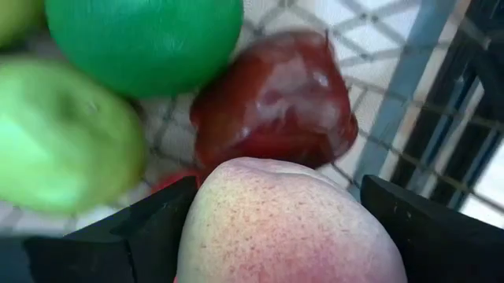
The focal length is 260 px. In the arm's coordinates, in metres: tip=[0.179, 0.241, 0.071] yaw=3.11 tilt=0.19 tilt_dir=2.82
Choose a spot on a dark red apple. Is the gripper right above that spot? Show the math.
Dark red apple: pixel (275, 102)
Spot straight below the gripper: (268, 167)
Error right in the picture ~ 0.003 m
Error up in the picture ~ 0.032 m
Picture right, in the arm's axes = (cos(yaw), sin(yaw)) = (cos(3.11), sin(3.11)) = (-1.000, 0.032)
Picture up, in the arm's axes = (-sin(yaw), cos(yaw)) = (-0.032, -1.000)
Move = error right * picture right + error up * picture up = 0.003 * (-1.000, 0.032) + 0.032 * (-0.032, -1.000) = (-0.004, -0.032) m
Goal = tip + move = (0.179, 0.241) + (-0.004, -0.032) = (0.175, 0.209) m
Length of the move = sqrt((-0.004)**2 + (-0.032)**2) = 0.032 m
Lined up (within 0.02 m)? 0.032 >= 0.02, so no
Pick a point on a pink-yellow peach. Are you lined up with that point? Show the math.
Pink-yellow peach: pixel (287, 228)
Spot straight below the gripper: (268, 167)
Error right in the picture ~ -0.008 m (as if seen from straight overhead; perspective puts the point's pixel right of the landing spot)
Error up in the picture ~ 0.013 m (as if seen from straight overhead; perspective puts the point's pixel below the landing spot)
Picture right, in the arm's axes = (cos(yaw), sin(yaw)) = (cos(3.11), sin(3.11)) = (-1.000, 0.032)
Picture up, in the arm's axes = (-sin(yaw), cos(yaw)) = (-0.032, -1.000)
Move = error right * picture right + error up * picture up = -0.008 * (-1.000, 0.032) + 0.013 * (-0.032, -1.000) = (0.008, -0.013) m
Goal = tip + move = (0.179, 0.241) + (0.008, -0.013) = (0.187, 0.228) m
Length of the move = sqrt(0.008**2 + (-0.013)**2) = 0.015 m
Lined up (within 0.02 m)? 0.015 < 0.02, so yes
